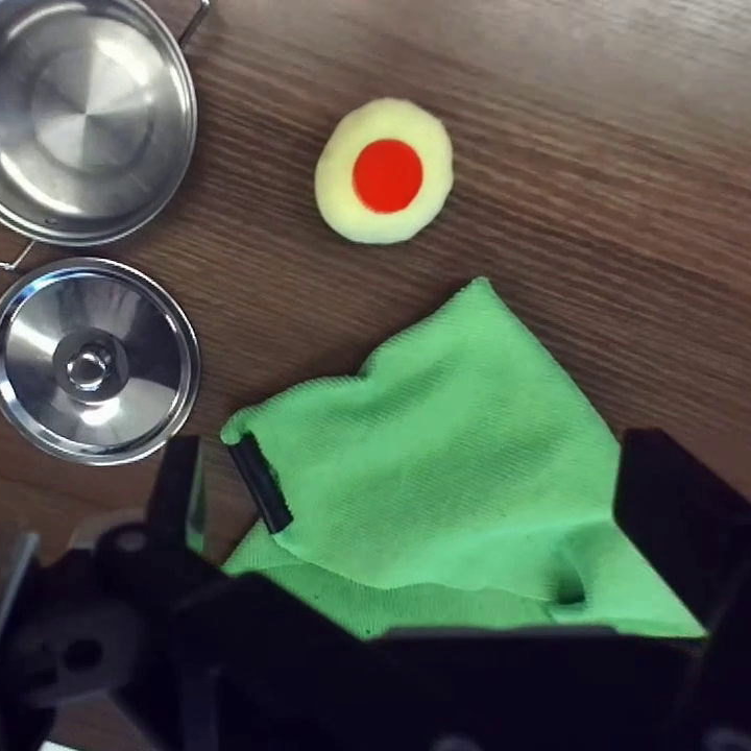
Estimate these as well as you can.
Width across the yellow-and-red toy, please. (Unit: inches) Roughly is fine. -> 2 in
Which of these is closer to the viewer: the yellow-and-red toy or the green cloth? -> the yellow-and-red toy
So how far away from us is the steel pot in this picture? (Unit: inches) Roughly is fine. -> 12 in
